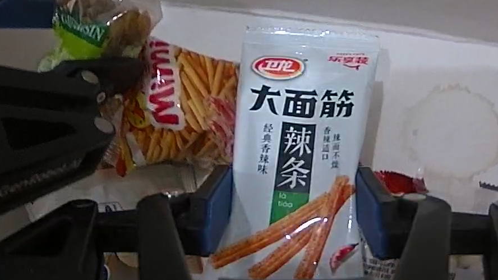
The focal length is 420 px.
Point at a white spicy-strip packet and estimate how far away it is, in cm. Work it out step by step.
Position in the image: (305, 85)
Opposite edges: (234, 151), (358, 160)
Apparent size = √((358 - 234)² + (160 - 151)²) = 124 px
Actual size ≈ 4.2 cm
Distance from the camera = focal length · actual size / apparent size = 420 · 4.2 / 124 = 14.2 cm
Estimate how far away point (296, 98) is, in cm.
15.1
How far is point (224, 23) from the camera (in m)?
0.27
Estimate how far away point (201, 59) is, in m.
0.20
